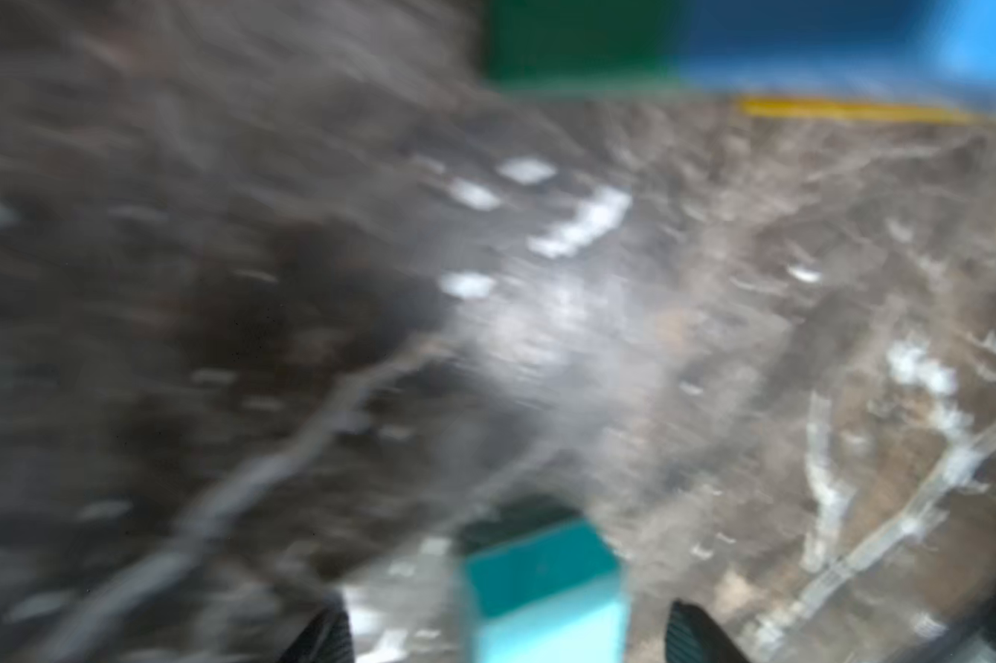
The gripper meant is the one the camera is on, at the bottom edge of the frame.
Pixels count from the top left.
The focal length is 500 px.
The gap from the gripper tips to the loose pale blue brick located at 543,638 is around 0.009 m.
